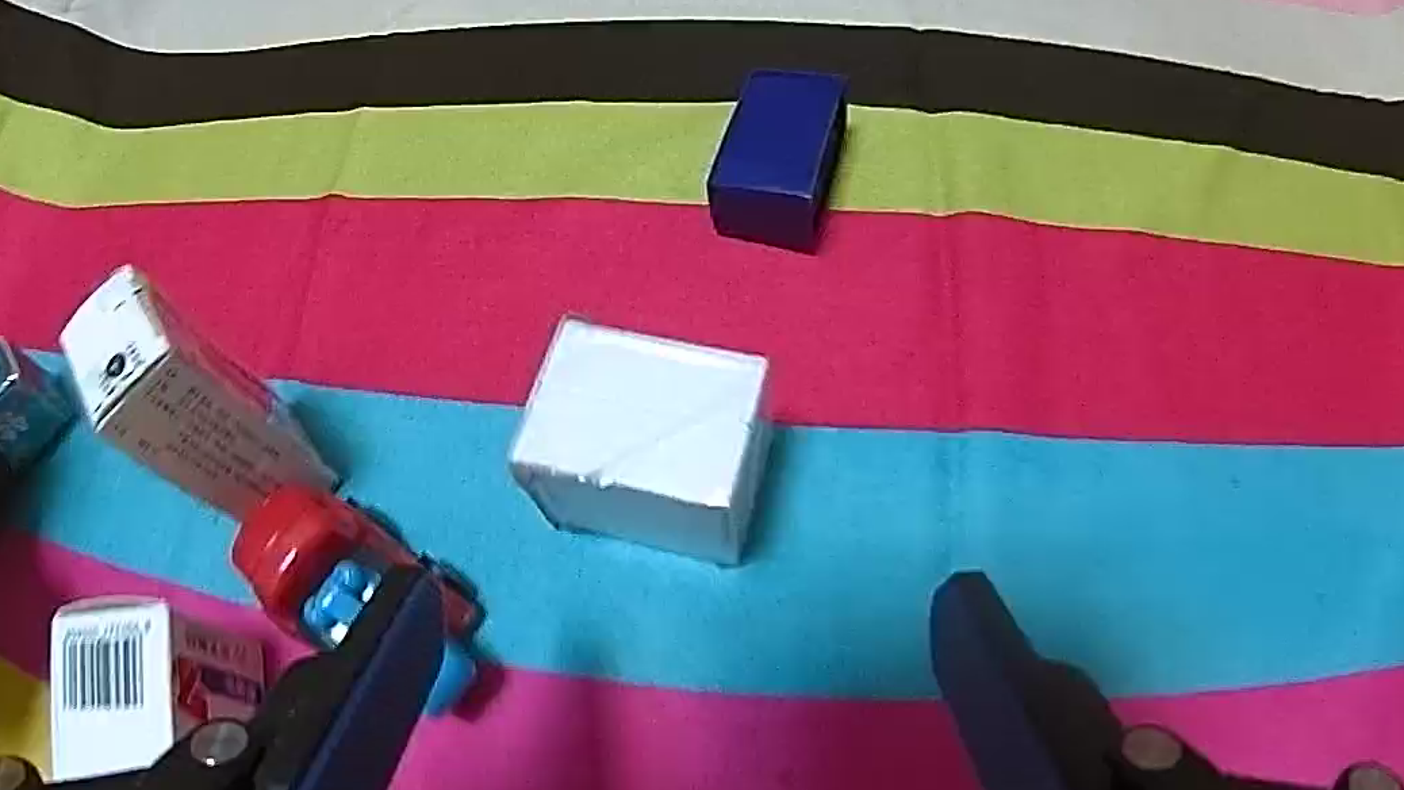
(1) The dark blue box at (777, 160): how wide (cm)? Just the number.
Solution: 3.1
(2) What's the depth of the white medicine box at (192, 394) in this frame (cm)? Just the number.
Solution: 14.4
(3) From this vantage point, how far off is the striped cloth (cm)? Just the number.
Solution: 19.9
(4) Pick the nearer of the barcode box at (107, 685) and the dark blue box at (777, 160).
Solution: barcode box
